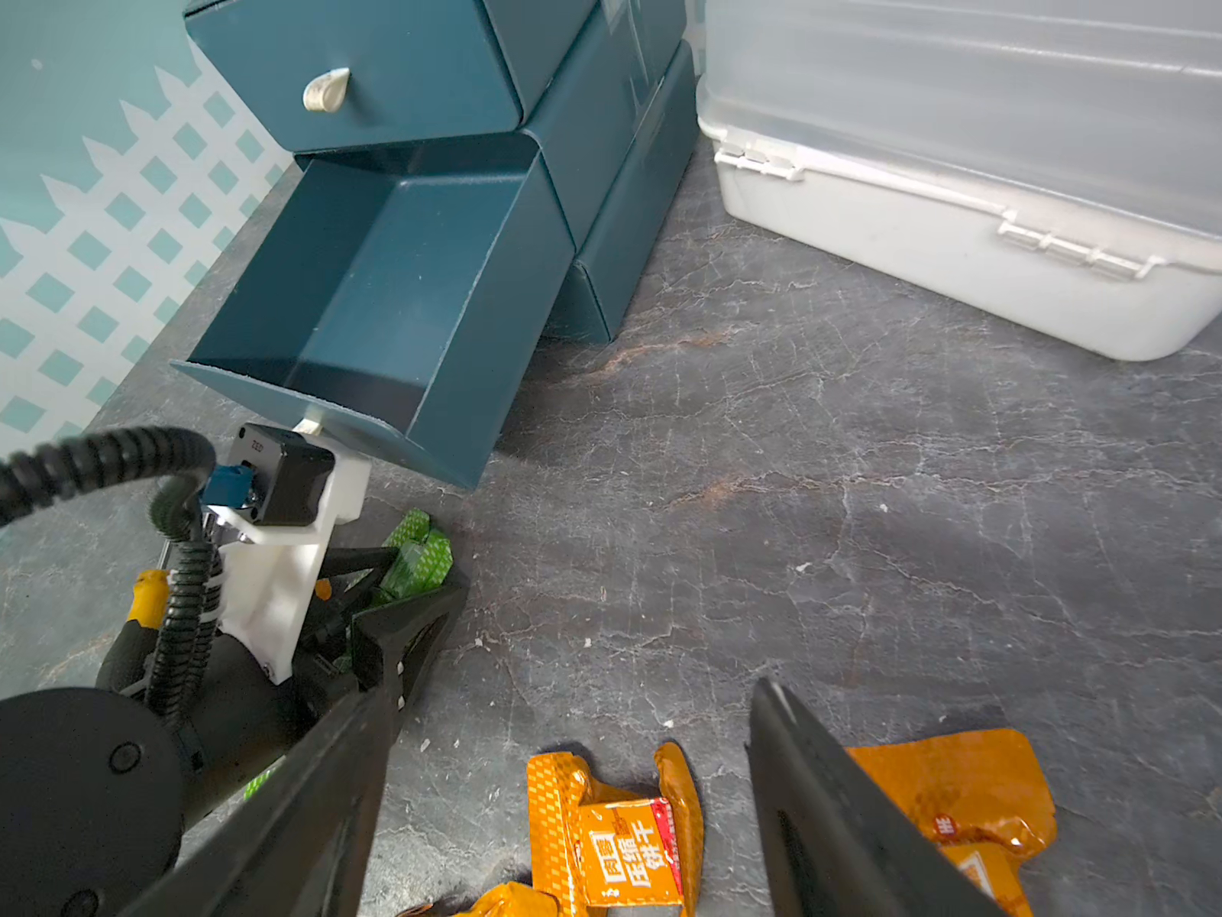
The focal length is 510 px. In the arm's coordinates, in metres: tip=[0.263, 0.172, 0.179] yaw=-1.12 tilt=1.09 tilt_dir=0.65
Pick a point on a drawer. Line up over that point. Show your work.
Drawer: pixel (383, 313)
Going straight down, the gripper lands at: (689, 783)
Error right in the picture ≈ -0.156 m
Error up in the picture ≈ 0.242 m
Picture right, in the arm's axes = (cos(yaw), sin(yaw)) = (cos(-1.12), sin(-1.12)) = (0.436, -0.900)
Picture up, in the arm's axes = (-sin(yaw), cos(yaw)) = (0.900, 0.436)
Move = error right * picture right + error up * picture up = -0.156 * (0.436, -0.900) + 0.242 * (0.900, 0.436) = (0.150, 0.246) m
Goal = tip + move = (0.263, 0.172) + (0.150, 0.246) = (0.413, 0.418) m
Length of the move = sqrt(0.150^2 + 0.246^2) = 0.288 m
Lined up before moving (within 0.02 m)? 0.288 >= 0.02, so no
